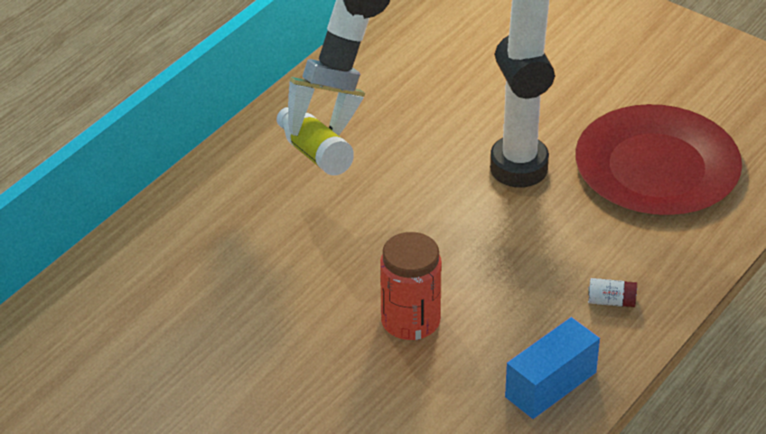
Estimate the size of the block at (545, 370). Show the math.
True size ≈ 13.4 cm
Opposite edges: (508, 399), (596, 334)
Size in the image = sqrt((596 - 508)^2 + (399 - 334)^2) = 109 px
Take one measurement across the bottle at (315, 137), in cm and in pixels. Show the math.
True size ≈ 4.6 cm
Opposite edges: (303, 153), (325, 125)
Size in the image = sqrt((325 - 303)^2 + (153 - 125)^2) = 36 px
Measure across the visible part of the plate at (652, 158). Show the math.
True size ≈ 23.3 cm
Opposite edges: (575, 153), (742, 164)
Size in the image = sqrt((742 - 575)^2 + (164 - 153)^2) = 167 px
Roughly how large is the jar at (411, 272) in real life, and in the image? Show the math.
True size ≈ 14.2 cm
Opposite edges: (411, 231), (411, 339)
Size in the image = 339 - 231 = 108 px
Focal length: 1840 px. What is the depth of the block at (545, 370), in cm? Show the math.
Depth = focal length * true size / size in the image = 1840 * 13.4 / 109 = 226.2 cm
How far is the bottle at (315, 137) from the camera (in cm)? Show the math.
Depth = focal length * true size / size in the image = 1840 * 4.6 / 36 = 235.1 cm
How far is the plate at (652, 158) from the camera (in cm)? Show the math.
Depth = focal length * true size / size in the image = 1840 * 23.3 / 167 = 256.7 cm
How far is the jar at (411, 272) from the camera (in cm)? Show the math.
Depth = focal length * true size / size in the image = 1840 * 14.2 / 108 = 241.9 cm
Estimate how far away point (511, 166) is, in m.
2.550
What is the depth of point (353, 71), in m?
2.419
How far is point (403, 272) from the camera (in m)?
2.277
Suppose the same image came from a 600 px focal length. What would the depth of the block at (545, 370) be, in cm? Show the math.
Depth = focal length * true size / size in the image = 600 * 13.4 / 109 = 73.8 cm
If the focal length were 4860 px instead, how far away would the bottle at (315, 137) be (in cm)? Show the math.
Depth = focal length * true size / size in the image = 4860 * 4.6 / 36 = 621.0 cm
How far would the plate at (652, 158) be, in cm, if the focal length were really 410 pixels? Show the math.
Depth = focal length * true size / size in the image = 410 * 23.3 / 167 = 57.2 cm
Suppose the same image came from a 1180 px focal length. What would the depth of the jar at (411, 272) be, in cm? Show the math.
Depth = focal length * true size / size in the image = 1180 * 14.2 / 108 = 155.1 cm
